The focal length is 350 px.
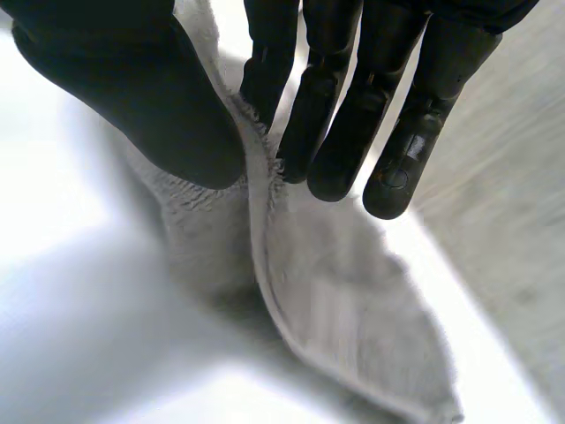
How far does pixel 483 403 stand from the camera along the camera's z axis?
1.410ft

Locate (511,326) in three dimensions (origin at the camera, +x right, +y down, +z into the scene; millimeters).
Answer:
(371, 187, 550)

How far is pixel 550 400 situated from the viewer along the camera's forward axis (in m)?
0.513

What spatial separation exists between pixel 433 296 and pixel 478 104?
34.3 cm

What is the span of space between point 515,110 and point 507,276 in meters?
0.270

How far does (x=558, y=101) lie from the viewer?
528 mm

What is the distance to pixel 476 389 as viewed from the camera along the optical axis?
43.9 centimetres

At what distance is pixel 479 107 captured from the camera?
1.962 feet

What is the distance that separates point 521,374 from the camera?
1.730 feet

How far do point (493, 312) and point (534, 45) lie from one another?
0.435m

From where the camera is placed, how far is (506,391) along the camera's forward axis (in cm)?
47.3

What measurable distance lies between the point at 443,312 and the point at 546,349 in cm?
17.2

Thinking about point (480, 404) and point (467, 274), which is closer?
point (480, 404)

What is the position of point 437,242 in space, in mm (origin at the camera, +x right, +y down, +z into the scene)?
(287, 61, 630)

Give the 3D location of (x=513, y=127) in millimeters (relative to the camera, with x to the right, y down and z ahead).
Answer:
(383, -133, 564)

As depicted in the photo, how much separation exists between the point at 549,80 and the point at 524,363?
0.441 meters

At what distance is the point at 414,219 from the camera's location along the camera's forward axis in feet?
2.118

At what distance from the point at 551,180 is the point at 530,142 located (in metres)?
0.068

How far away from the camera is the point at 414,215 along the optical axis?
65.7 centimetres
